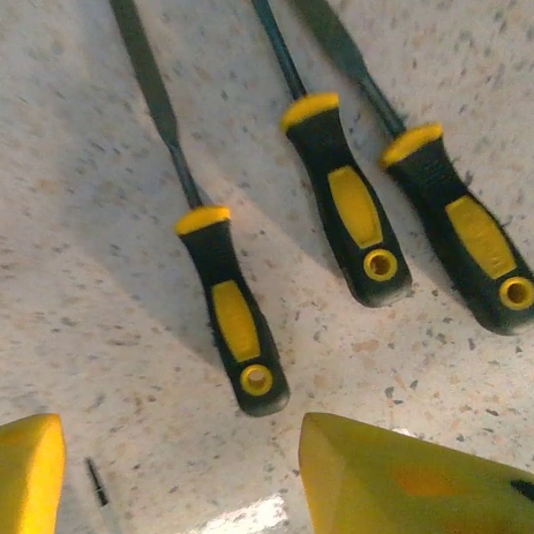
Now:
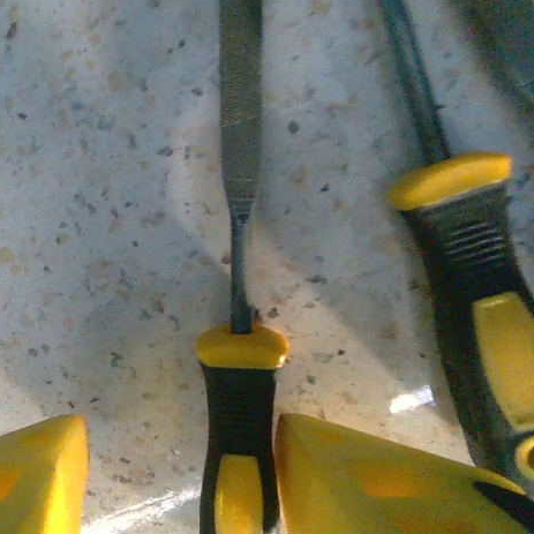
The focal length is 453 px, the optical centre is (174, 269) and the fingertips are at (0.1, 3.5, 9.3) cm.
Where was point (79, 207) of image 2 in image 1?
[94, 149]
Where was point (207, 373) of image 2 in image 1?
[183, 239]
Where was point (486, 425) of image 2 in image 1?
[344, 250]
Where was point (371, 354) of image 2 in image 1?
[282, 233]
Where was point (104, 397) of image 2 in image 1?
[106, 279]
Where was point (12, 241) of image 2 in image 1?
[48, 174]
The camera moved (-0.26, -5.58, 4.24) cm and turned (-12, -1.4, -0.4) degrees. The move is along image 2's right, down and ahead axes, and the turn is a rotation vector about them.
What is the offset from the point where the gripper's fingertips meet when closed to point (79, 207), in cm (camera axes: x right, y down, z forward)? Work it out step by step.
Same point in image 1: (94, 149)
Lens distortion: small
Corrected for the turn = (94, 149) rotated by (12, 1.4, 0.4) degrees = (100, 40)
Disparity in y = 40 - 207 = -167 px
Pixels from centre = 40 - 269 = -229 px
Depth = (focal length * move down - pixels from centre * move ahead) / disparity = (453 * (-5.58) - (-229) * 4.24) / (-167) = (-2527.74 - (-970.96)) / (-167) = -1556.78 / (-167) = 9.3 cm
Right of the camera = (x - centre x) * depth / focal length = (79 - 174) * 9.3 / 453 = -2.0 cm
Down from the camera = (y - centre y) * depth / focal length = (207 - 269) * 9.3 / 453 = -1.3 cm
Offset = (right, down, depth) - fingertips = (-2.0, -1.3, 9.3) - (0.1, 3.5, 9.3) = (-2.1, -4.8, 0.0) cm
Between the fingers? no
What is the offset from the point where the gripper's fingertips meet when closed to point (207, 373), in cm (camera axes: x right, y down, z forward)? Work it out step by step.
Same point in image 1: (183, 239)
Lens distortion: small
Corrected for the turn = (183, 239) rotated by (12, 1.4, 0.4) degrees = (195, 141)
Disparity in y = 141 - 373 = -232 px
Pixels from centre = 141 - 269 = -128 px
Depth = (focal length * move down - pixels from centre * move ahead) / disparity = (453 * (-5.58) - (-128) * 4.24) / (-232) = (-2527.74 - (-542.72)) / (-232) = -1985.02 / (-232) = 8.6 cm
Right of the camera = (x - centre x) * depth / focal length = (207 - 174) * 8.6 / 453 = 0.6 cm
Down from the camera = (y - centre y) * depth / focal length = (373 - 269) * 8.6 / 453 = 2.0 cm
Offset = (right, down, depth) - fingertips = (0.6, 2.0, 8.6) - (0.1, 3.5, 9.3) = (0.5, -1.5, -0.7) cm
Between the fingers? maybe
